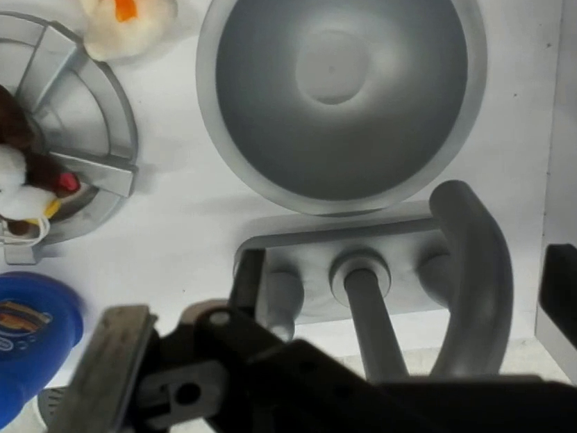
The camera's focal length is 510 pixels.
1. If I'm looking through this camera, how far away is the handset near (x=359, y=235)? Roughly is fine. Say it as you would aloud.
No handset in this image
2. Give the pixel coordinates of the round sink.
(x=331, y=149)
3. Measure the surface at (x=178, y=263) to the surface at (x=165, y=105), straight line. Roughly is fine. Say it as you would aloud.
Ninety-eight millimetres
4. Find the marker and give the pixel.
Not in this picture
